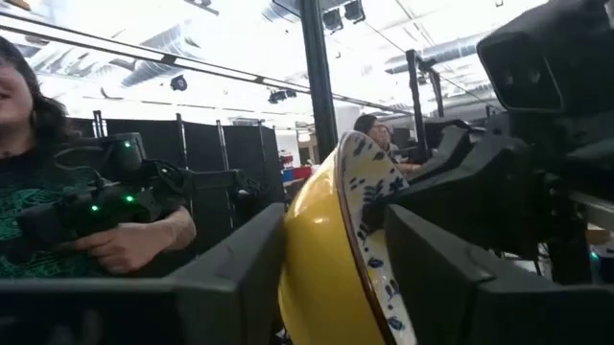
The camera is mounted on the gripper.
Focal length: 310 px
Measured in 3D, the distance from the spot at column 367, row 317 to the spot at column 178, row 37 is 399.7 cm.
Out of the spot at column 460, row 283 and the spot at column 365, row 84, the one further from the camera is the spot at column 365, row 84.
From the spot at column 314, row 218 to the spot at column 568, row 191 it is 12.4 cm.
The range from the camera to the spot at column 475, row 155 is 15.8 cm.
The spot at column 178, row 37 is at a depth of 346.0 cm.
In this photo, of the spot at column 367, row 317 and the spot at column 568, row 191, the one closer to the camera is the spot at column 367, row 317.
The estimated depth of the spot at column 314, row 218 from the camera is 9.6 cm.
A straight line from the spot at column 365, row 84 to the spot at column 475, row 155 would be 445.1 cm long.
